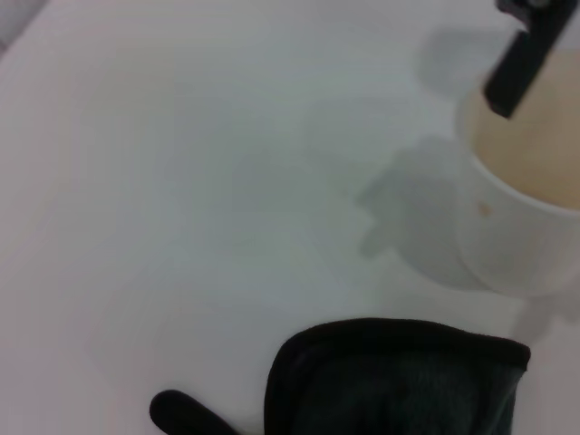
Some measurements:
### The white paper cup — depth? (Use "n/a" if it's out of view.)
About 191 millimetres.

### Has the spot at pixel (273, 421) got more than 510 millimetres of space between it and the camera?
no

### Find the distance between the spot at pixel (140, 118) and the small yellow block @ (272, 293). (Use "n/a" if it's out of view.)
n/a

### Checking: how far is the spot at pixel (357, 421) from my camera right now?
It's roughly 206 millimetres from the lens.

